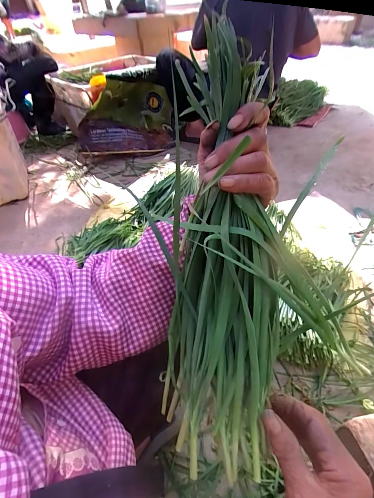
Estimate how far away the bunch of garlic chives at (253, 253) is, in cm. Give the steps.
Edges: (224, 17), (195, 481)
Actual size ≈ 44.5 cm
Size in the image = √((224 − 195)² + (481 − 17)²) = 465 px
Focal length ≈ 260 px
Distance from the camera = focal length × actual size ÷ size in the image = 260 × 44.5 ÷ 465 = 24.9 cm
